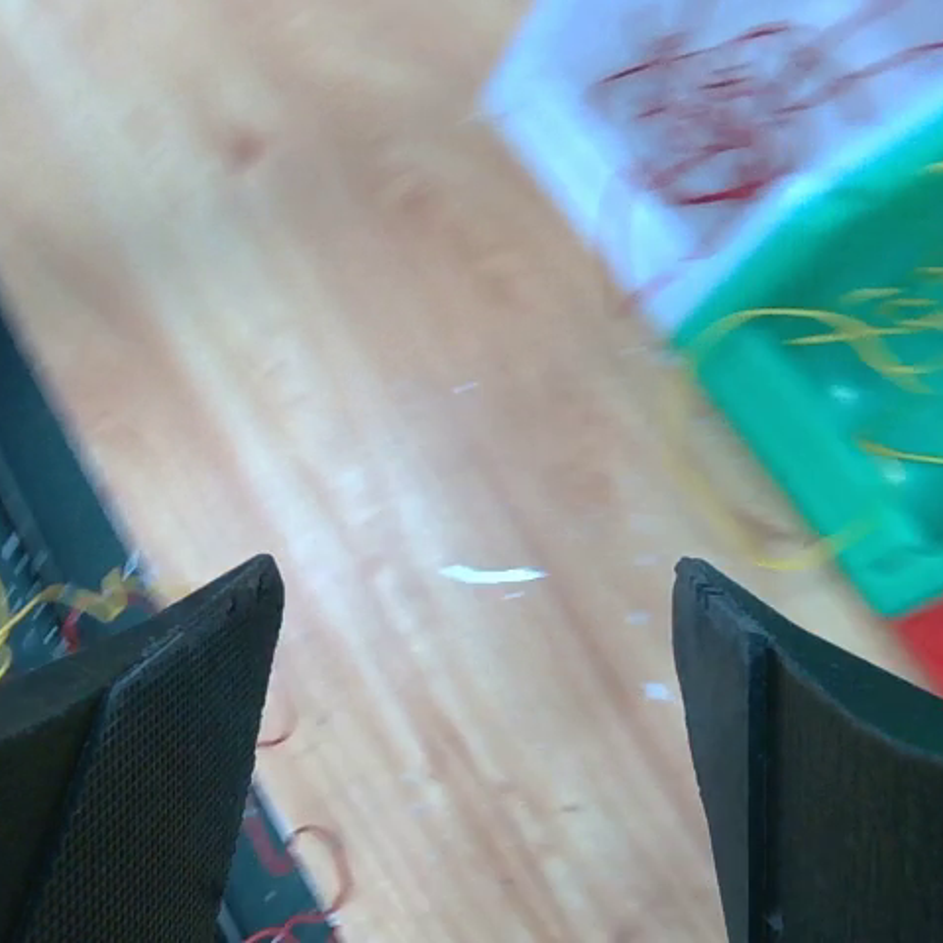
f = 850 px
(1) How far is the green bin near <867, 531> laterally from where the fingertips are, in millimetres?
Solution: Right by 121 millimetres
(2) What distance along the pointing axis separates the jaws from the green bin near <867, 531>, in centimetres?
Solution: 8.0 centimetres
